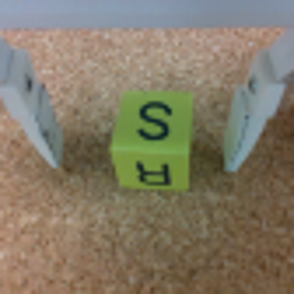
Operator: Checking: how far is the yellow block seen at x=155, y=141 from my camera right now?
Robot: Roughly 0.156 m.
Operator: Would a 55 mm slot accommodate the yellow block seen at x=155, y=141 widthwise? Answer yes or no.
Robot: Yes.
